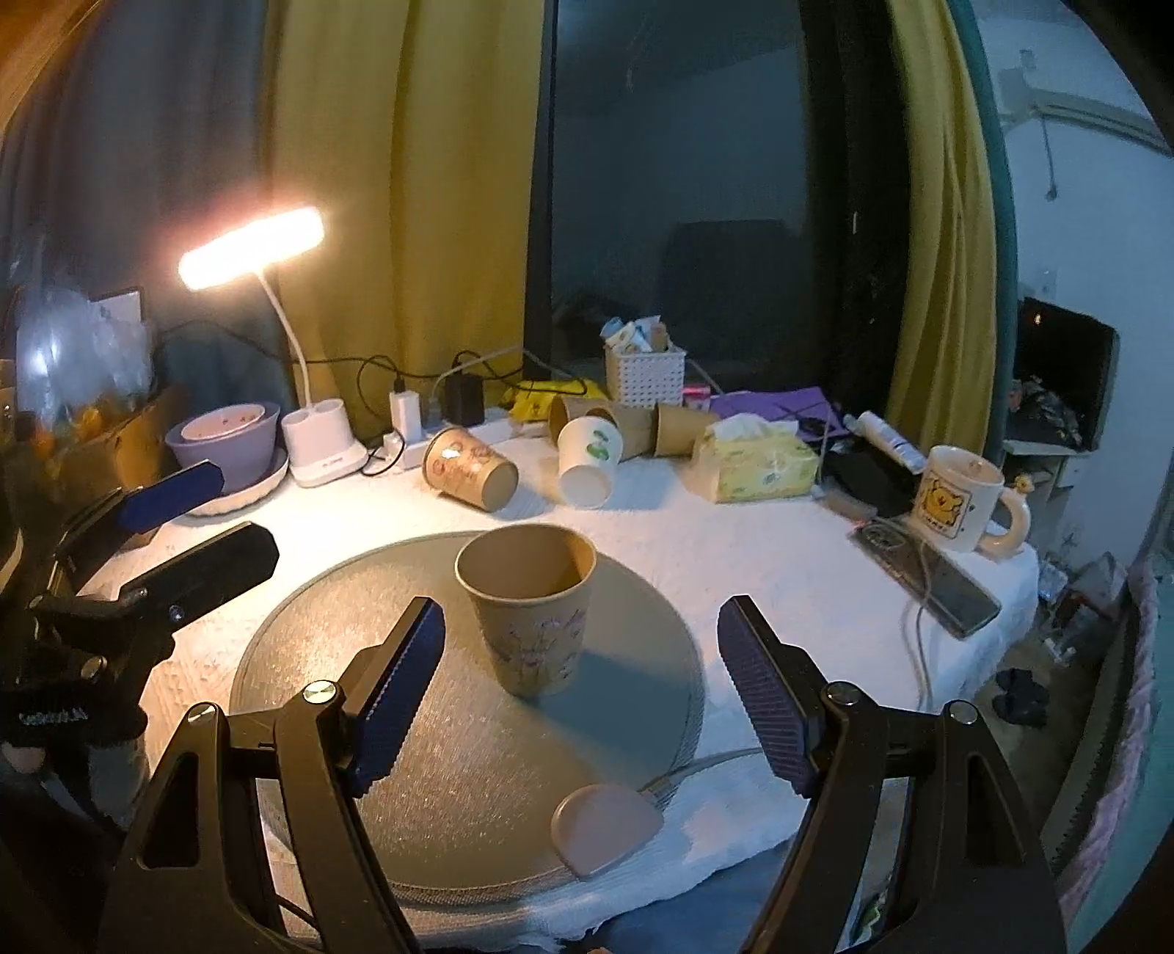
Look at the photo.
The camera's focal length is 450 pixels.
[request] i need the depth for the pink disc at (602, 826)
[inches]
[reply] about 6.5in
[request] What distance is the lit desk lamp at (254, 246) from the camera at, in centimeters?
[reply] about 30.2cm
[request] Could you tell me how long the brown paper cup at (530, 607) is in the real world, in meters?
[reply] about 0.091m
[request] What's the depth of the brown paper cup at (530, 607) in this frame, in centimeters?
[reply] about 20.2cm
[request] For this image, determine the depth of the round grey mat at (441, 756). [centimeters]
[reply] about 20.1cm
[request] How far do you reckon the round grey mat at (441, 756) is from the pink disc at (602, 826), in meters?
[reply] about 0.094m
